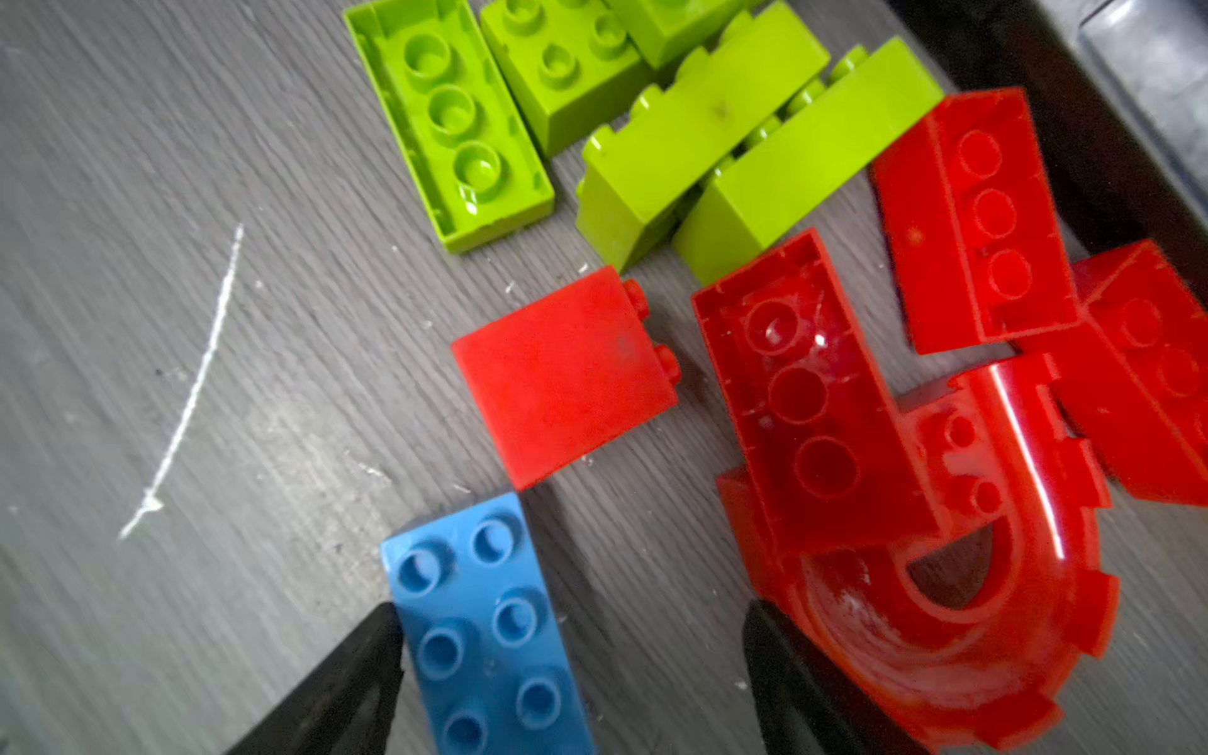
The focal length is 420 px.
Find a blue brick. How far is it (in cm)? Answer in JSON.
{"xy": [467, 583], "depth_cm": 9.2}
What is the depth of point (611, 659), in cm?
11.3
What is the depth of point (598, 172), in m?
0.095
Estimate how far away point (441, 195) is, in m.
0.114
